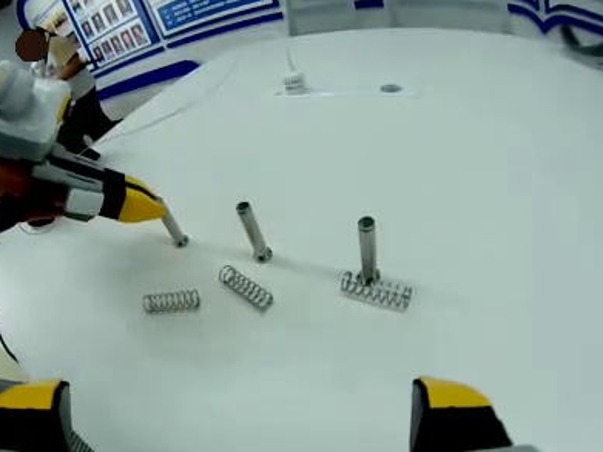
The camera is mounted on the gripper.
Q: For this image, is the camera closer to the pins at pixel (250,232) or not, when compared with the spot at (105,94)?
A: yep
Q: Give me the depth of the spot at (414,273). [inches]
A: around 9.5 inches
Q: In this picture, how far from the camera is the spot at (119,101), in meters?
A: around 3.157 meters
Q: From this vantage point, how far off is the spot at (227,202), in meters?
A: around 0.358 meters
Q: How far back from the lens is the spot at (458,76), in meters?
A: around 0.511 meters
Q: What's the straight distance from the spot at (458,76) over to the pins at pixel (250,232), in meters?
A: around 0.510 meters
